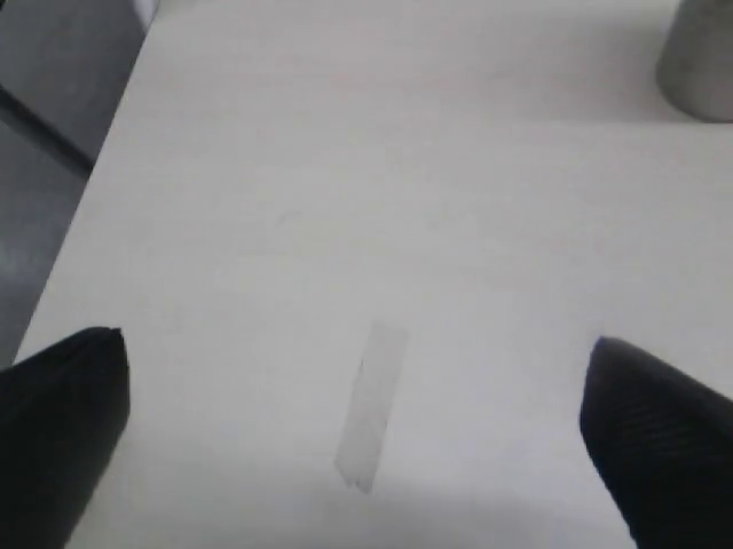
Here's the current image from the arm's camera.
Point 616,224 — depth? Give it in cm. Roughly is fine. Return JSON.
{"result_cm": 30}
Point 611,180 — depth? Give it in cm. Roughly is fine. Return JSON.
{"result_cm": 31}
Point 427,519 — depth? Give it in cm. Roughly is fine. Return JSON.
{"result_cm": 25}
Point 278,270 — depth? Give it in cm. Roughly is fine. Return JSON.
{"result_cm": 31}
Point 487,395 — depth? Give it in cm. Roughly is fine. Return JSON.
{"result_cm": 27}
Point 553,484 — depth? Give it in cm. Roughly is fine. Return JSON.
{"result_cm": 25}
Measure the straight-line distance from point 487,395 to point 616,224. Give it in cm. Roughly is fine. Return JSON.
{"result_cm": 11}
